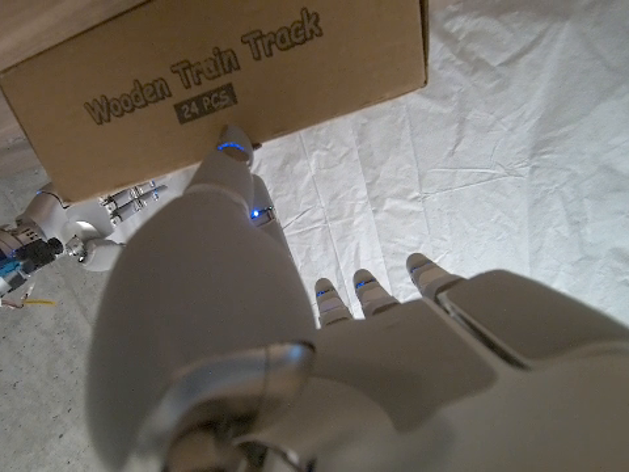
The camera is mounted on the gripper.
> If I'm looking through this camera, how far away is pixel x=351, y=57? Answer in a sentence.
The depth of pixel x=351, y=57 is 13.5 cm.
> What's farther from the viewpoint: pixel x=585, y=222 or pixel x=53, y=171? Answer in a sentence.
Measured from the camera, the farther of pixel x=585, y=222 and pixel x=53, y=171 is pixel x=585, y=222.
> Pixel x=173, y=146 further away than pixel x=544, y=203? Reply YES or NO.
NO
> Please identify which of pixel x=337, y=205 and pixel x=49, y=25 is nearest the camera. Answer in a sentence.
In the comparison between pixel x=337, y=205 and pixel x=49, y=25, the closer to the camera is pixel x=49, y=25.
